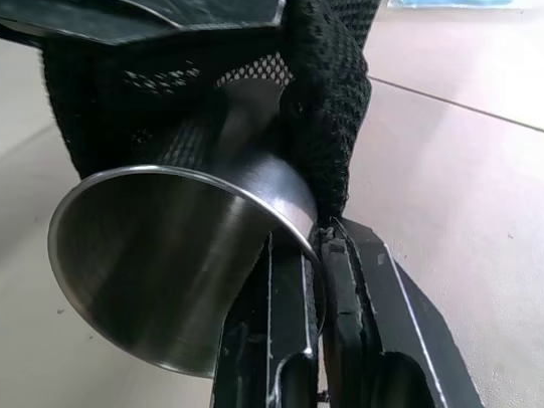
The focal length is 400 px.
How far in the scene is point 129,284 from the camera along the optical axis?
0.10 m

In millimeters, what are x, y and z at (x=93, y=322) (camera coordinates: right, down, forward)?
(-41, 27, 91)

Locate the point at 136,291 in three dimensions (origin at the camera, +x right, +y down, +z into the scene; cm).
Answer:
(-3.4, 2.2, 10.1)

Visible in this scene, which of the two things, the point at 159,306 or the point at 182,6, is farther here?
the point at 159,306

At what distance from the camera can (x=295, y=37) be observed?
0.08 m

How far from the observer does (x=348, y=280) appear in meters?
0.07

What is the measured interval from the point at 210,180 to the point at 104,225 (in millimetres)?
35

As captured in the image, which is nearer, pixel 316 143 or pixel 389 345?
pixel 389 345

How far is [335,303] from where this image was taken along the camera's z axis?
66 mm

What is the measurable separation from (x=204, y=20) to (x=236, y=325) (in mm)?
50

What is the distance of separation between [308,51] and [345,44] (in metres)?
0.01

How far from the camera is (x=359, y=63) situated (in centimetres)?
9.0

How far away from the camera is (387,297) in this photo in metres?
0.06

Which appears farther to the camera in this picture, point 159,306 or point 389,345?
point 159,306

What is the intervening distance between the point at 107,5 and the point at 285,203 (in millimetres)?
44

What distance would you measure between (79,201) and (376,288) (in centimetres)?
6.1

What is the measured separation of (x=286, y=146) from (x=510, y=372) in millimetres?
103

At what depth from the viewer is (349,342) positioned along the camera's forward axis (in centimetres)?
6.2

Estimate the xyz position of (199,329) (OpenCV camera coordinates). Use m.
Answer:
(-0.020, 0.034, 0.108)

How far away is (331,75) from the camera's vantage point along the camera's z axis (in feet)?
0.26

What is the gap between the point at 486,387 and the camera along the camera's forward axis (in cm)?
12.2
